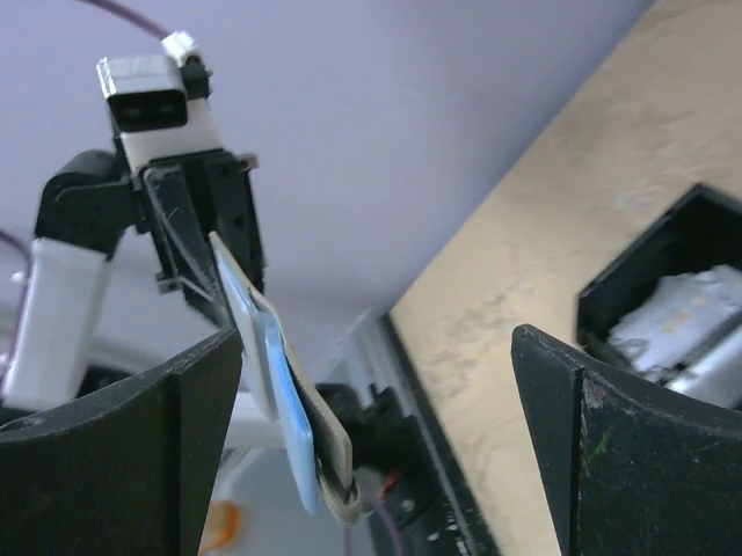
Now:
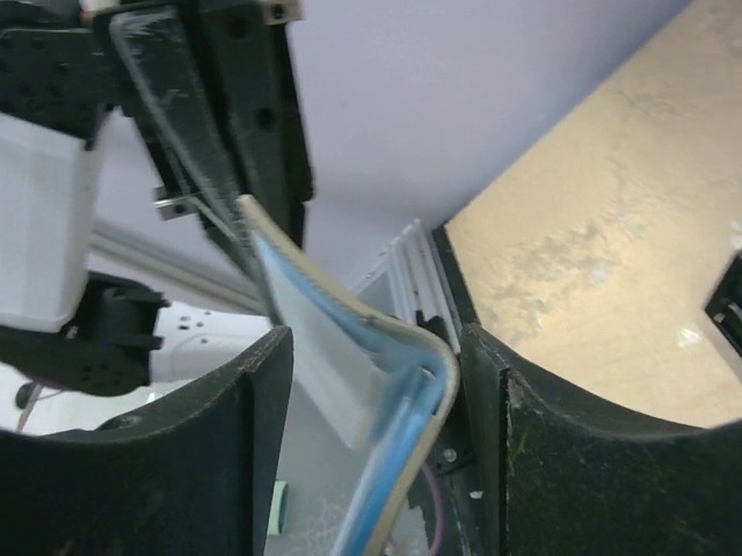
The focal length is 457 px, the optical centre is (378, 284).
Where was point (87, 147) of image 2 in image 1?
[108, 260]
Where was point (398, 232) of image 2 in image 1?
[352, 321]
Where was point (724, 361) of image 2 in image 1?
hidden
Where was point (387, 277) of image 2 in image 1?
[346, 361]
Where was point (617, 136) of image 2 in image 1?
[508, 225]
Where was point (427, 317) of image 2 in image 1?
[380, 390]
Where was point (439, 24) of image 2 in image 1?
[363, 156]
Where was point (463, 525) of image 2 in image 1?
out of view
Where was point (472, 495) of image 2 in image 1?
[430, 538]
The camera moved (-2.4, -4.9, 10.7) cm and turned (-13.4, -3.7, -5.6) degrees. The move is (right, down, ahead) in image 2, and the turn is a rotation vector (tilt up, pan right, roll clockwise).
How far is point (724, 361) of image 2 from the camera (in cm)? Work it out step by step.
In image 1: hidden, so can't triangulate
Depth by eye ≈ 35.7 cm
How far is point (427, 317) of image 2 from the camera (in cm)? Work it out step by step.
In image 1: (380, 390)
Lens distortion: small
Without the rotation = (380, 390) rotated by (13.4, 3.7, 5.6) degrees = (404, 283)
Shift in y = 283 - 317 = -34 px
Pixels from centre = 283 - 284 = -1 px
Depth = (focal length * move down - pixels from centre * move ahead) / shift = (457 * (-4.9) - (-1) * 10.7) / (-34) = (-2239.3 - (-10.7)) / (-34) = -2228.6 / (-34) = 65.5 cm
